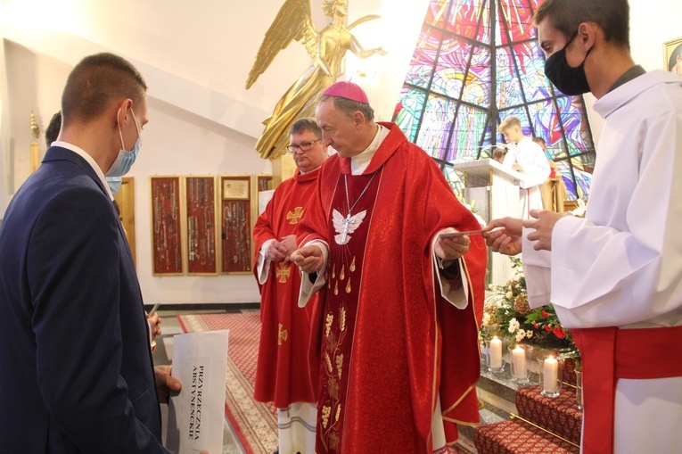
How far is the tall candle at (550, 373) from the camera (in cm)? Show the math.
Opposite edges: (550, 354), (550, 397)
Physical span ≈ 27.8 cm
Span in the image = 397 - 354 = 43 px
Focal length ≈ 530 px
Depth = focal length * physical span / span in the image = 530 * 27.8 / 43 = 342.7 cm
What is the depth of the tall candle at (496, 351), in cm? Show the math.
Opposite edges: (496, 335), (496, 370)
Physical span ≈ 27.4 cm
Span in the image = 370 - 335 = 35 px
Depth = focal length * physical span / span in the image = 530 * 27.4 / 35 = 414.9 cm
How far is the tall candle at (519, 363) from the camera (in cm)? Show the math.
Opposite edges: (517, 344), (520, 382)
Physical span ≈ 27.7 cm
Span in the image = sqrt((520 - 517)^2 + (382 - 344)^2) = 38 px
Depth = focal length * physical span / span in the image = 530 * 27.7 / 38 = 386.3 cm
